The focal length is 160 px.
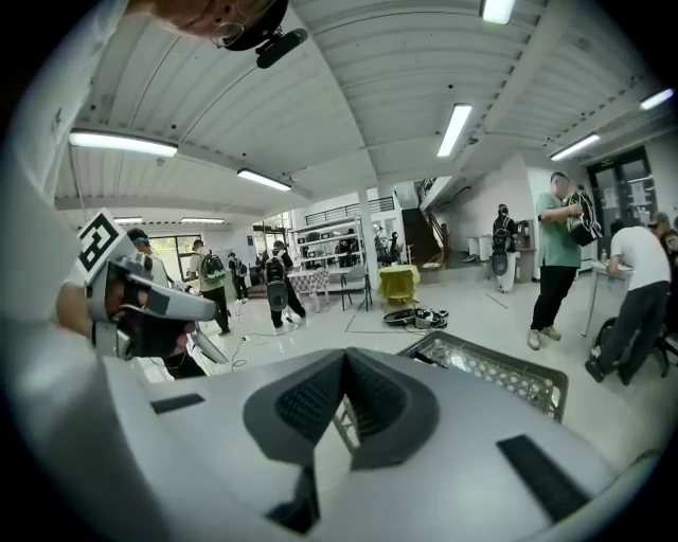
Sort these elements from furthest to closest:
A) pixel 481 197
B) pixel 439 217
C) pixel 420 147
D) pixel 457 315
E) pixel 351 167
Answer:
pixel 439 217 > pixel 481 197 > pixel 351 167 > pixel 420 147 > pixel 457 315

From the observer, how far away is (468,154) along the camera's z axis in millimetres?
2229

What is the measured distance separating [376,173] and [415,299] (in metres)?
3.033

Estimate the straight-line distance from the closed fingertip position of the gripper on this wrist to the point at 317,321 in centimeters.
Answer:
264.8

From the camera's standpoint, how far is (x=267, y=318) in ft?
9.618

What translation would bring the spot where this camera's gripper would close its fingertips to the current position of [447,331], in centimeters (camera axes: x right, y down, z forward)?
(121.3, 69.3, 152.8)

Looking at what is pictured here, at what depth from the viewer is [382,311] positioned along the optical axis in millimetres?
2566

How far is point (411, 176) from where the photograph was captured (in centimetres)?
338.6

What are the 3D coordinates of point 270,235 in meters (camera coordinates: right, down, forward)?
(-2.631, -1.178, 5.210)

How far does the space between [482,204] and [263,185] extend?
19.104 ft

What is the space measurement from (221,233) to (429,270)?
676.9 centimetres

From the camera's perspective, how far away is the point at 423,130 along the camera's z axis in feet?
6.328

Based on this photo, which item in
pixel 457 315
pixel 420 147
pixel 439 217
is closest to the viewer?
pixel 457 315

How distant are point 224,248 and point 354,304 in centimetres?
509.1

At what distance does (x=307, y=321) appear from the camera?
8.550 ft

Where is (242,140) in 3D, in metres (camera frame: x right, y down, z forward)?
(-1.438, -1.790, 1.614)

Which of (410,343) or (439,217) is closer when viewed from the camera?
(410,343)

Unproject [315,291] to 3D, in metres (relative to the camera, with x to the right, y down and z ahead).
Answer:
(-0.557, 0.410, 2.843)

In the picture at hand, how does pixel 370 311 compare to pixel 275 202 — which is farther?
pixel 275 202

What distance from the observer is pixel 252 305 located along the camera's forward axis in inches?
153.28

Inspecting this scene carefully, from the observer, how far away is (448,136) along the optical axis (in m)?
1.519

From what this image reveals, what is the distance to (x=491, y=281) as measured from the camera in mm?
2862

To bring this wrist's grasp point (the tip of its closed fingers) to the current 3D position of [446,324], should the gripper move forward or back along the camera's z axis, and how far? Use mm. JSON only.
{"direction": "forward", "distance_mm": 1631}

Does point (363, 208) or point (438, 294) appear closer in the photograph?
point (438, 294)

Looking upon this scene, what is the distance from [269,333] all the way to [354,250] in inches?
95.91

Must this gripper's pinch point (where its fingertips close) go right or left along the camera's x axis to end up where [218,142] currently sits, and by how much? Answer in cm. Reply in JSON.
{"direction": "left", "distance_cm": 172.7}

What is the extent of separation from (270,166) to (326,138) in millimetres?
1190
